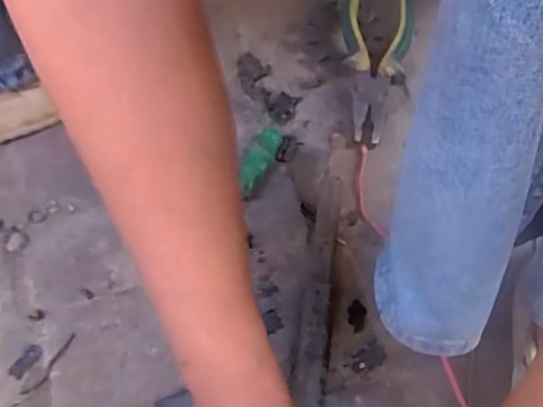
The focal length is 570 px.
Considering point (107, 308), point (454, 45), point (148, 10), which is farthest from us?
point (107, 308)

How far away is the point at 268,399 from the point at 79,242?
29.4cm

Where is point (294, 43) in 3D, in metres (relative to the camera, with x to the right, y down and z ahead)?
(0.026, -0.148, 0.576)

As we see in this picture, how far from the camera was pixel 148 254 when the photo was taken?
0.29 meters

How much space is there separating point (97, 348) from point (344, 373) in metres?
0.19

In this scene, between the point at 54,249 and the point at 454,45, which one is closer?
the point at 454,45

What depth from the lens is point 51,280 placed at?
508mm

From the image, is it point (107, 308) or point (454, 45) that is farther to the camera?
point (107, 308)

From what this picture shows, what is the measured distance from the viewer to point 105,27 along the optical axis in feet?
0.88

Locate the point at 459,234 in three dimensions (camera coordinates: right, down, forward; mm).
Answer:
(75, 12, 221)

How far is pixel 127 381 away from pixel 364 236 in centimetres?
21.7

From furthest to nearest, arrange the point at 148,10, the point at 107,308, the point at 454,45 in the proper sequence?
the point at 107,308 → the point at 148,10 → the point at 454,45

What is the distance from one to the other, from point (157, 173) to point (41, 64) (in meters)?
0.07

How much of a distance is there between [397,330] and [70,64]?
7.60 inches

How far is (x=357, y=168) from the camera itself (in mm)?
501

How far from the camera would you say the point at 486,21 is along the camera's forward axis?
158mm

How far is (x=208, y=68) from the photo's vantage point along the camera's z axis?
0.29 m

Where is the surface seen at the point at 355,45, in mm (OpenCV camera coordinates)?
(78, -139, 531)

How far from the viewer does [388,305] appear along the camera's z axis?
11.80 inches

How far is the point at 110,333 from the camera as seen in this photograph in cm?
47.5

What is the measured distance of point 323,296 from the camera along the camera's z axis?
0.42m

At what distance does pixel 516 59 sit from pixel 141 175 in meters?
0.17

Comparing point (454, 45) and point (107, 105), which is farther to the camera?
point (107, 105)
